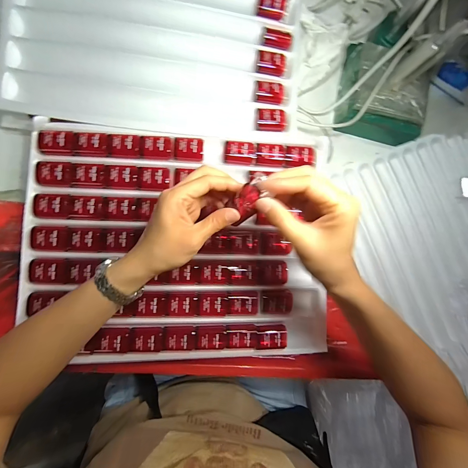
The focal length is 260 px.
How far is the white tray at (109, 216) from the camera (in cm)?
34.3
